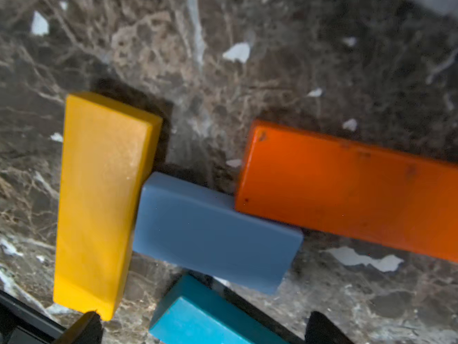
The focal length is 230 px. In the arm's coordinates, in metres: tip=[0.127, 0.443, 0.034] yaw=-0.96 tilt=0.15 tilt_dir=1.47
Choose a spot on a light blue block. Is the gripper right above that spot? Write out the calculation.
Light blue block: at (191, 229)
Spot straight below the gripper: (205, 296)
Offset right in the image ≈ -0.005 m
Offset up in the image ≈ 0.036 m
Image right, in the arm's axes = (cos(yaw), sin(yaw)) = (cos(-0.96), sin(-0.96)) = (0.574, -0.819)
Image up, in the arm's axes = (-sin(yaw), cos(yaw)) = (0.819, 0.574)
Move = offset right × image right + offset up × image up = -0.005 × (0.574, -0.819) + 0.036 × (0.819, 0.574) = (0.027, 0.025) m
Goal = tip + move = (0.127, 0.443) + (0.027, 0.025) = (0.154, 0.468) m
Length of the move = √(0.027² + 0.025²) = 0.037 m
Lined up (within 0.02 m)? 0.037 ≥ 0.02, so no
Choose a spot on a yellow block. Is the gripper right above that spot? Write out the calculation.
Yellow block: at (110, 134)
Spot straight below the gripper: (205, 296)
Offset right in the image ≈ -0.031 m
Offset up in the image ≈ 0.069 m
Image right, in the arm's axes = (cos(yaw), sin(yaw)) = (cos(-0.96), sin(-0.96)) = (0.574, -0.819)
Image up, in the arm's axes = (-sin(yaw), cos(yaw)) = (0.819, 0.574)
Move = offset right × image right + offset up × image up = -0.031 × (0.574, -0.819) + 0.069 × (0.819, 0.574) = (0.039, 0.065) m
Goal = tip + move = (0.127, 0.443) + (0.039, 0.065) = (0.166, 0.508) m
Length of the move = √(0.039² + 0.065²) = 0.076 m
Lined up (within 0.02 m)? 0.076 ≥ 0.02, so no
